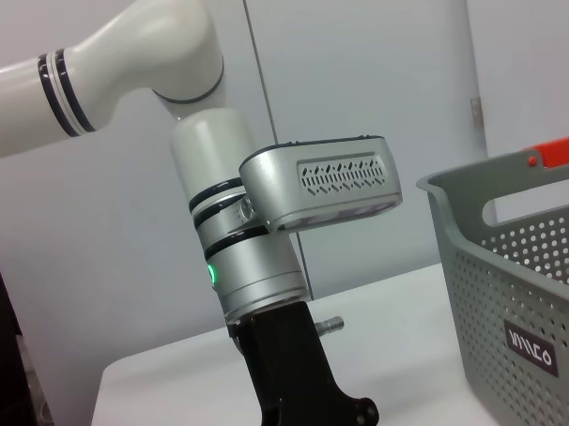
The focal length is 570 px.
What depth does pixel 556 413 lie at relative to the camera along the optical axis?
35.3 centimetres

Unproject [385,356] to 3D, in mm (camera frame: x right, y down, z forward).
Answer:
(109, 155, 613)

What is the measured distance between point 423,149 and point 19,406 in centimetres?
63.6

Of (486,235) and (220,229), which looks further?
(486,235)

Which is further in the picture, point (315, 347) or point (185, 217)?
point (185, 217)

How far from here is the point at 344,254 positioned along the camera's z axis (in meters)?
0.85

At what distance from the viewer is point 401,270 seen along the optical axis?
0.87 metres

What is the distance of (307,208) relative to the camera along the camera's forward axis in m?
0.34

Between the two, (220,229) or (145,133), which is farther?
(145,133)

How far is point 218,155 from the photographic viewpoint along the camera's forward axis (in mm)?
409

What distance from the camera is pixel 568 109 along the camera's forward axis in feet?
2.56

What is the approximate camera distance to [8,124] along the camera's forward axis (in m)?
0.42

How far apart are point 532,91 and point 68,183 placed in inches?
25.02

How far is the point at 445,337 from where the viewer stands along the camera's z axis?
0.62 m

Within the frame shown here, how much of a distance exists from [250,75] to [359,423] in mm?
528

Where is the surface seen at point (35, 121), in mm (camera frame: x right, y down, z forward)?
(-184, -68, 428)

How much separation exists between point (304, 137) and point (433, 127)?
0.623ft

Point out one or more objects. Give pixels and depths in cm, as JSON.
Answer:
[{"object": "bin", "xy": [515, 274], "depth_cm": 34.9}]
